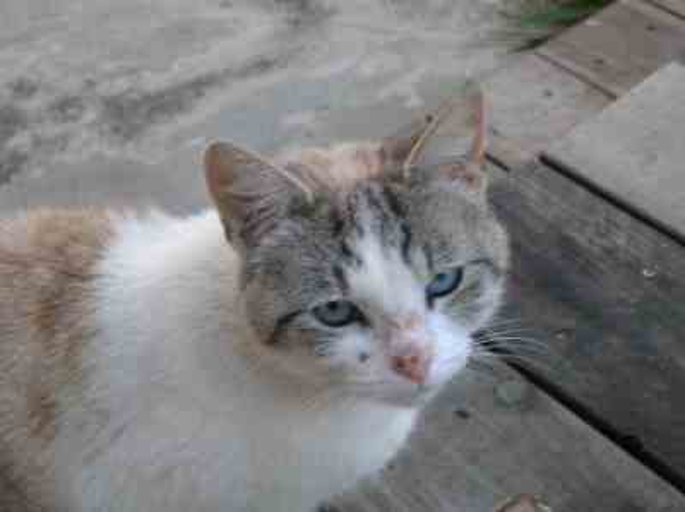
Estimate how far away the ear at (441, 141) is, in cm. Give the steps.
Edges: (383, 144), (487, 144)
True span ≈ 4.3 cm
Apparent span = 487 - 383 = 104 px
Focal length ≈ 1380 px
Depth = focal length * true span / apparent span = 1380 * 4.3 / 104 = 57.1 cm
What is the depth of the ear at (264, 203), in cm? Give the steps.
Edges: (211, 144), (276, 224)
True span ≈ 4.3 cm
Apparent span = sqrt((276 - 211)^2 + (224 - 144)^2) = 103 px
Depth = focal length * true span / apparent span = 1380 * 4.3 / 103 = 57.6 cm
